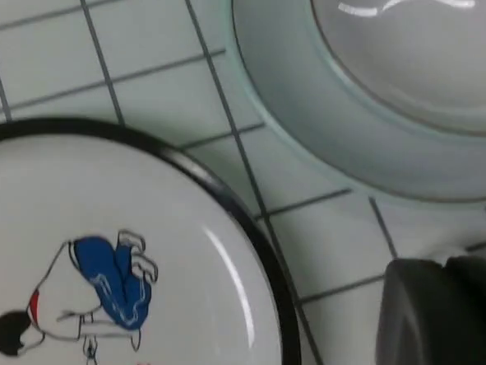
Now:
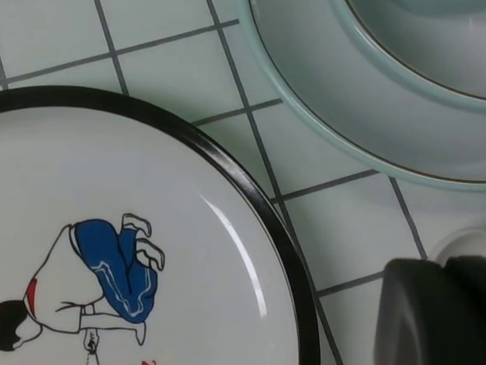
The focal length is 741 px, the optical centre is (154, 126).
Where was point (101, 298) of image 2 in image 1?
[99, 308]
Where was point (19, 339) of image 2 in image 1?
[23, 346]
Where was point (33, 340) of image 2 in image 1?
[36, 346]
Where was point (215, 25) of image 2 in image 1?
[204, 54]
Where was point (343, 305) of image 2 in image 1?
[324, 311]
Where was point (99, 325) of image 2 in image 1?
[97, 332]
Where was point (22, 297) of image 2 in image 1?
[26, 307]
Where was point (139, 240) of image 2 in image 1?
[134, 255]
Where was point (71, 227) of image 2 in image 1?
[71, 244]
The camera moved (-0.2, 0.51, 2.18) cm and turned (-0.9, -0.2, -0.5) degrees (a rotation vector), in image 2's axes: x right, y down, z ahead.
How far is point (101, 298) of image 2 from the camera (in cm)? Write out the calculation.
In image 1: (99, 308)
Lens distortion: small
Corrected for the turn = (99, 308) rotated by (0.9, 0.2, 0.5) degrees = (100, 295)
Disparity in y = 295 - 298 = -3 px, too small to triangulate
Depth by eye ≈ 27.9 cm
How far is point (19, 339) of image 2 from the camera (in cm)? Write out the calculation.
In image 1: (23, 346)
Lens distortion: small
Corrected for the turn = (23, 346) rotated by (0.9, 0.2, 0.5) degrees = (24, 332)
Disparity in y = 332 - 339 = -7 px, too small to triangulate
Depth by eye ≈ 27.2 cm
